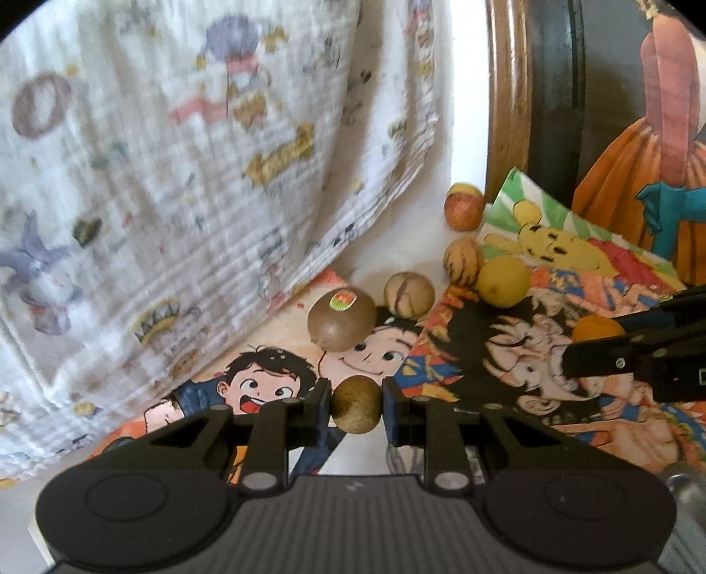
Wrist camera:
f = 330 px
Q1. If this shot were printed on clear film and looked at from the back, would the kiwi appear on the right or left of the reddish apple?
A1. right

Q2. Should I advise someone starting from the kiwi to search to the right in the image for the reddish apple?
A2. yes

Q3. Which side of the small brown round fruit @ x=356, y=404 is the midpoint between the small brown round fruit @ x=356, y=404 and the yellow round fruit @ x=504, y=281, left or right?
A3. right

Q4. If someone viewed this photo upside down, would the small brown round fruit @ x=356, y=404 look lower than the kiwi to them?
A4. no

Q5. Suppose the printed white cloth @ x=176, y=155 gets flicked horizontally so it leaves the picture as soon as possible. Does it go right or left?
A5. left

